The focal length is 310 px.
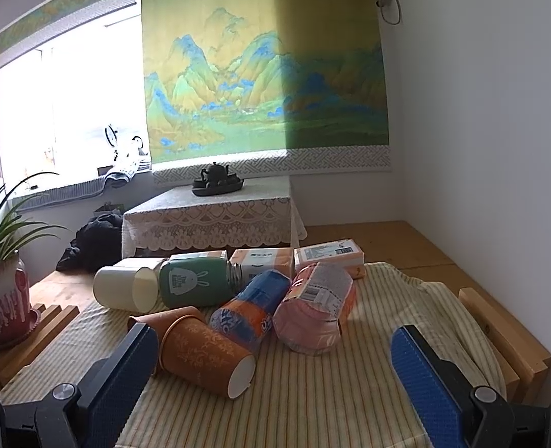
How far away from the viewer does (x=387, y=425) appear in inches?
9.05

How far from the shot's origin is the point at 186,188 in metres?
1.70

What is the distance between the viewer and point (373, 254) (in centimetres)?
140.9

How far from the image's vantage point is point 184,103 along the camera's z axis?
5.678 feet

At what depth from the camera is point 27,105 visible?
2125mm

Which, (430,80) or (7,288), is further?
(430,80)

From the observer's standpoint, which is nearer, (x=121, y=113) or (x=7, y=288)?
(x=7, y=288)

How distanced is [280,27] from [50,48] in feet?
7.64

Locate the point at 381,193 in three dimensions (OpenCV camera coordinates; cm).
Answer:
(64.5, -19.1, 184.0)

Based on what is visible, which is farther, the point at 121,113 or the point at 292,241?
the point at 121,113

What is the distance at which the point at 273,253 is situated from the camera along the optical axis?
56.0 centimetres

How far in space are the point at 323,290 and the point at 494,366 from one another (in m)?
0.24

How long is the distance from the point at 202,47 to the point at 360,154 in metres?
1.14

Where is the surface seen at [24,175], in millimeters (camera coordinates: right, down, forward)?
(-2312, -484, 2213)

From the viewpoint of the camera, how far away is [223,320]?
336 millimetres

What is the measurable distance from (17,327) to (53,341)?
0.353 feet

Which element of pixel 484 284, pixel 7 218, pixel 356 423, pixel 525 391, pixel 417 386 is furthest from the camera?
pixel 484 284

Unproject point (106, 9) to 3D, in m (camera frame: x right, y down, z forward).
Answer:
(-1.114, -1.447, 1.521)

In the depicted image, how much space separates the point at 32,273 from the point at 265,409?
108.73 inches

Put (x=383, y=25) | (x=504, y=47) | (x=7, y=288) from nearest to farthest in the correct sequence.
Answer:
(x=7, y=288)
(x=504, y=47)
(x=383, y=25)

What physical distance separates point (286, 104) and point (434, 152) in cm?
85.9

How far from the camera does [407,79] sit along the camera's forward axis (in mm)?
1507

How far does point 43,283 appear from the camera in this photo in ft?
4.30
